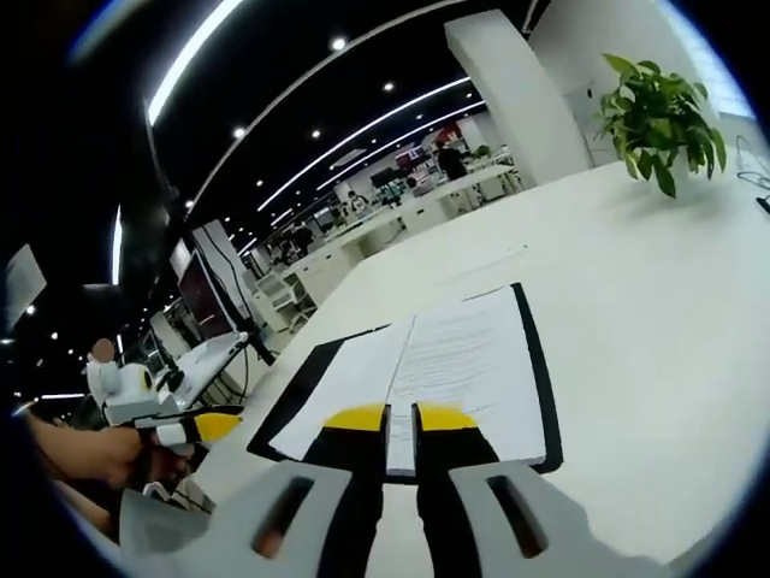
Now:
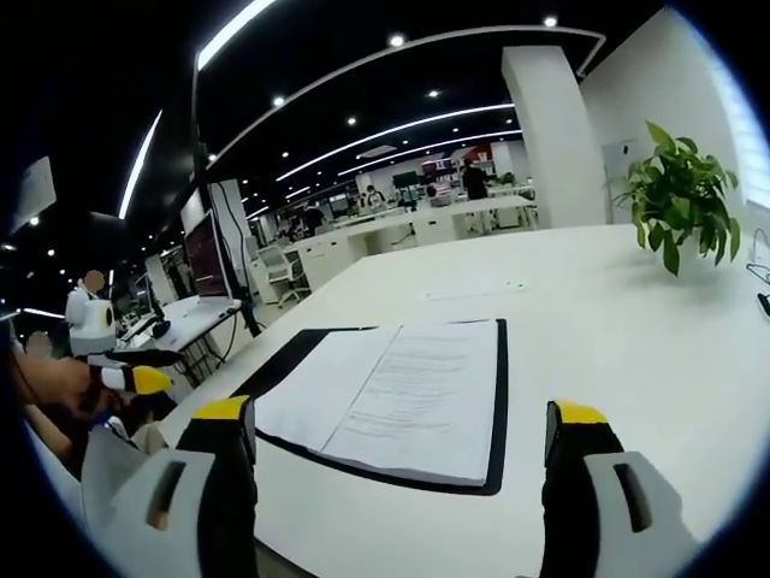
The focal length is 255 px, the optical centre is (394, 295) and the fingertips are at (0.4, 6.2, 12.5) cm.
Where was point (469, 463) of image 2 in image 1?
[524, 441]
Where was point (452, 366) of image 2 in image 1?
[479, 343]
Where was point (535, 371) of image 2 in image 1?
[565, 326]
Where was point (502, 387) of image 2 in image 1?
[536, 350]
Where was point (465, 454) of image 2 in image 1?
[516, 433]
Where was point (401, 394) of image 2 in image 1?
[433, 385]
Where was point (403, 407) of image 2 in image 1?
[439, 399]
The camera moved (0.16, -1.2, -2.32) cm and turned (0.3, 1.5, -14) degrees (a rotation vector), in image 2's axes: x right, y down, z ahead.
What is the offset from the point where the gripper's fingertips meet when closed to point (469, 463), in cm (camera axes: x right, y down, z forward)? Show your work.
In image 1: (524, 441)
Lens distortion: too large to triangulate
Depth by eye ≈ 19.7 cm
Right of the camera ≈ 7.2 cm
Down from the camera ≈ 16.0 cm
From the fingertips = (right, down, depth) - fingertips = (7.2, 16.0, 19.7) - (0.4, 6.2, 12.5) = (6.8, 9.8, 7.2) cm
Between the fingers? no
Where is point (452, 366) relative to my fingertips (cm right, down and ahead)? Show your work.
In image 1: (479, 343)
Lens distortion: small
Corrected for the turn = (479, 343) rotated by (-0.3, -1.5, 14) degrees = (458, 362)
Parallax in x = 458 - 452 = 6 px, too small to triangulate
Depth by eye ≈ 34.2 cm
Right of the camera ≈ 8.2 cm
Down from the camera ≈ 10.1 cm
From the fingertips = (right, down, depth) - fingertips = (8.2, 10.1, 34.2) - (0.4, 6.2, 12.5) = (7.8, 3.9, 21.7) cm
Between the fingers? no
